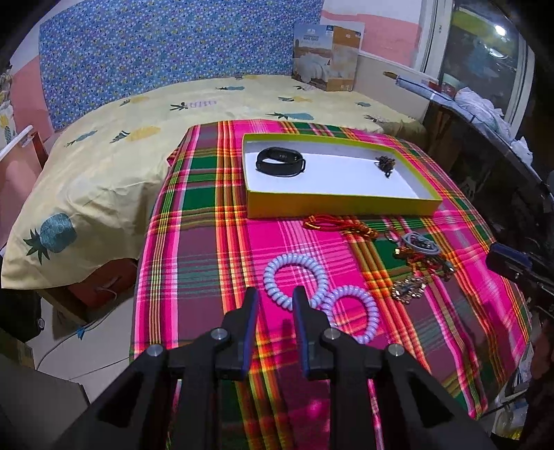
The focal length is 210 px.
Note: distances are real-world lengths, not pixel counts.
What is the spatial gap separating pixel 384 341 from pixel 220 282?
0.481 feet

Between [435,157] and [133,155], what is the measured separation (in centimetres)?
134.9

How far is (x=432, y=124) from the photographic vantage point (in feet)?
2.972

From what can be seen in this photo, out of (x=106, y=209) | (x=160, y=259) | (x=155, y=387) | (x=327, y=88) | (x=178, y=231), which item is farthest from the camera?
(x=327, y=88)

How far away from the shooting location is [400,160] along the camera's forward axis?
12.63 inches

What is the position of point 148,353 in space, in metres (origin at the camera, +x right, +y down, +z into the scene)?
(-0.048, 0.044, 0.062)

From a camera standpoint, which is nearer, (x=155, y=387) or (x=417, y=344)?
(x=155, y=387)

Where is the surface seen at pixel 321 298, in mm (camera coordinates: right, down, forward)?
(38, 48, 162)

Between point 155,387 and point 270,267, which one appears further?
point 270,267

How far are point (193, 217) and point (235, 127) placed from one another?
25.1cm

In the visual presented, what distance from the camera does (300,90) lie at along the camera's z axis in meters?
1.077

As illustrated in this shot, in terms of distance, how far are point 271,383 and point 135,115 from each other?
98.1 centimetres

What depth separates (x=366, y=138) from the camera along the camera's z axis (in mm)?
420

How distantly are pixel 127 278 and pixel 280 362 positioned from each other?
69.1 centimetres

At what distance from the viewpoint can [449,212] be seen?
0.923ft

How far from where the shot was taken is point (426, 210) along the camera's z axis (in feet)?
0.819

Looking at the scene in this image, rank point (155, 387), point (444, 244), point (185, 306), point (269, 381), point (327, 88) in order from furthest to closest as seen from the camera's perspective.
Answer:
point (327, 88), point (444, 244), point (185, 306), point (269, 381), point (155, 387)

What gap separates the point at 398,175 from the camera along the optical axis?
32.7 cm

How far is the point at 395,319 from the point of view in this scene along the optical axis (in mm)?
158

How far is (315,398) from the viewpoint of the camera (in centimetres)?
11.5

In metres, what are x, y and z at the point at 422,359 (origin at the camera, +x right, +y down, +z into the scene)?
(0.131, 0.107, 0.131)

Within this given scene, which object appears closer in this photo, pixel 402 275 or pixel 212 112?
pixel 402 275

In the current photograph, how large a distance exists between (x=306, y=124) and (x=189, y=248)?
1.236 ft
